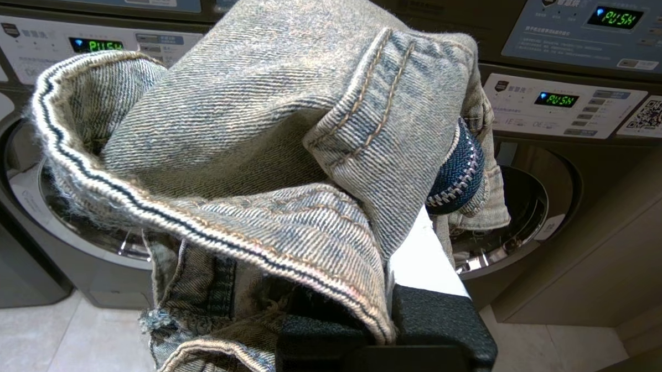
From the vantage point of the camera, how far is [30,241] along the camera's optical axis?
0.99 metres

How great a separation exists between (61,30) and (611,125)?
0.89 meters

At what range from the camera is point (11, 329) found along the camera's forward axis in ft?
3.64

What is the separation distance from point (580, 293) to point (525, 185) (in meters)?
0.67

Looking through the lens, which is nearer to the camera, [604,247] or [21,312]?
[604,247]

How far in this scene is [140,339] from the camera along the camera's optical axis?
1.14 metres

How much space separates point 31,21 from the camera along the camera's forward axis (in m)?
0.48

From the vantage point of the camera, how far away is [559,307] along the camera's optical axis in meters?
1.27

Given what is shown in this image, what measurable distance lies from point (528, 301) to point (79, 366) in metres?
1.43

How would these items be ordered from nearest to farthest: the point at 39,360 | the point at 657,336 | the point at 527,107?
the point at 527,107, the point at 39,360, the point at 657,336

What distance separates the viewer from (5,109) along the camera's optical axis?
0.59 m

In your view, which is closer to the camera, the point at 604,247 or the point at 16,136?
the point at 16,136

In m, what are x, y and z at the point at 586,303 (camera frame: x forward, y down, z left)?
(1.256, 0.413, -0.896)

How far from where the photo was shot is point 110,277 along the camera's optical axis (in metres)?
1.01

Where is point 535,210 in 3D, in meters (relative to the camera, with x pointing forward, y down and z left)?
(0.874, 0.060, -0.495)

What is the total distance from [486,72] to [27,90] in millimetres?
707

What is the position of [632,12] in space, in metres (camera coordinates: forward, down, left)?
(0.490, -0.235, -0.410)

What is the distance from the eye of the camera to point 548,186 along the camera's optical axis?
0.79 meters

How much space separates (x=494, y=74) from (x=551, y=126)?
0.17 meters

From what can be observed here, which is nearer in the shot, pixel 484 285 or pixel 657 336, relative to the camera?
pixel 484 285

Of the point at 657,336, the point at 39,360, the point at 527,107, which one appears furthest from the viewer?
the point at 657,336

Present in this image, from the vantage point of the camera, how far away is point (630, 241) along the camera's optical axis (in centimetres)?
95.9

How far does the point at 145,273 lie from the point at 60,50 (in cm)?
66.3
